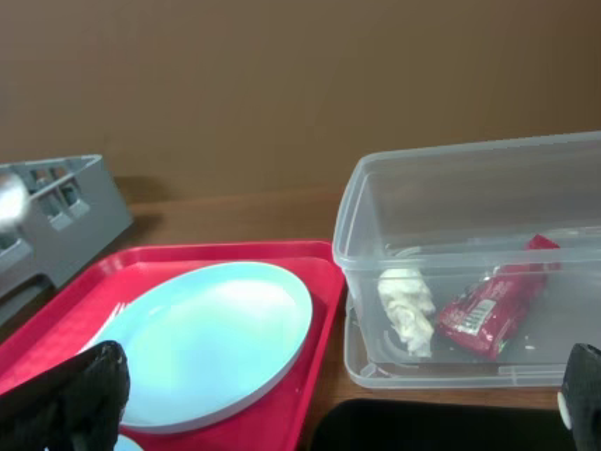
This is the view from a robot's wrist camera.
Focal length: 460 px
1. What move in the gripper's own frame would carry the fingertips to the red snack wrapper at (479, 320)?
8.3 cm to the right, 11.7 cm down and 15.6 cm forward.
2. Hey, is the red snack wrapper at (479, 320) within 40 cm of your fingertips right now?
Yes.
